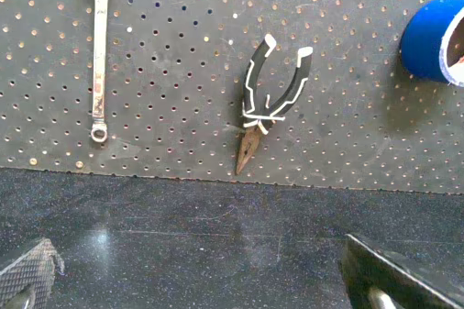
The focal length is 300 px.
1. In the approach direction, what's the distance between the fingertips and the black-and-white pliers at (x=267, y=98)?
[A] 157 mm [B] 258 mm
[B]
2. In the approach direction, what's the distance between the fingertips and the blue tape at (x=445, y=37)?
[A] 239 mm [B] 447 mm
[A]
3. In the approach direction, what's the distance between the fingertips and the wrench at (x=99, y=61)?
[A] 158 mm [B] 328 mm [C] 227 mm
[C]
4. am I lined up on the black-and-white pliers at (x=267, y=98) to within 31 mm
[A] Yes [B] No
[B]
